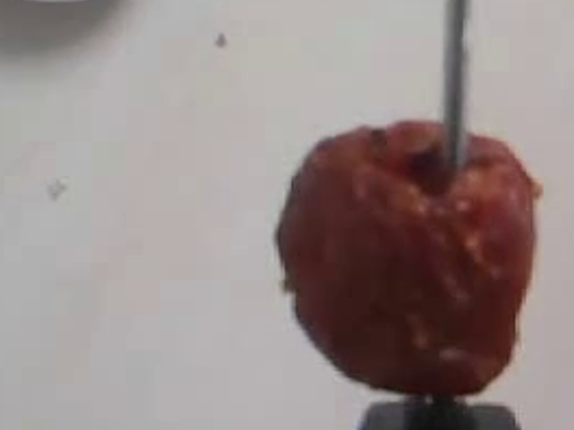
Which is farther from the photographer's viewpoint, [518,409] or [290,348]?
[518,409]

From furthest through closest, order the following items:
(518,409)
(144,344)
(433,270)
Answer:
1. (518,409)
2. (144,344)
3. (433,270)

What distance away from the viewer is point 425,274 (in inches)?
3.83

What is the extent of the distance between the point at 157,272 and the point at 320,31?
0.076 m

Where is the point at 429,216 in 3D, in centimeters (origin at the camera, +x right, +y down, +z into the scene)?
(1.3, 0.0, 9.7)

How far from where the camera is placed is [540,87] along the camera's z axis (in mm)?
313

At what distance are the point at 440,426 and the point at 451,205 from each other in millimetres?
24

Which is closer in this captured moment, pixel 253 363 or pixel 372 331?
pixel 372 331

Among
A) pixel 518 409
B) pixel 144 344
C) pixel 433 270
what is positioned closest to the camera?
pixel 433 270

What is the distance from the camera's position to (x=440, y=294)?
0.097 metres

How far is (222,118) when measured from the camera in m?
0.271

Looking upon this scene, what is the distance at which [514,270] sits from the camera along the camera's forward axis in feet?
0.329

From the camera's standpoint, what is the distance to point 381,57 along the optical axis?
11.44 inches

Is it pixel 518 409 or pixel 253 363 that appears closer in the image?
pixel 253 363

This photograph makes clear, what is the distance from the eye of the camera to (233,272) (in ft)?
0.886

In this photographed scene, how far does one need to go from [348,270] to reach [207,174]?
171mm

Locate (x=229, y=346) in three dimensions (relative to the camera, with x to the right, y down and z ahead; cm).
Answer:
(-1.4, 3.2, 26.9)

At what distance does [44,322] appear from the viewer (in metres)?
0.251

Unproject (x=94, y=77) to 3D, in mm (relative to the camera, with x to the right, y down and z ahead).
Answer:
(-44, -32, 258)

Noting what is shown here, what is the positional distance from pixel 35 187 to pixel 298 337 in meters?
0.074

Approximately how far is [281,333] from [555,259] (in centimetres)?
9.1

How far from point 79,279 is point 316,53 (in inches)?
3.30

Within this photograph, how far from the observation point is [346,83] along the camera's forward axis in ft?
0.937
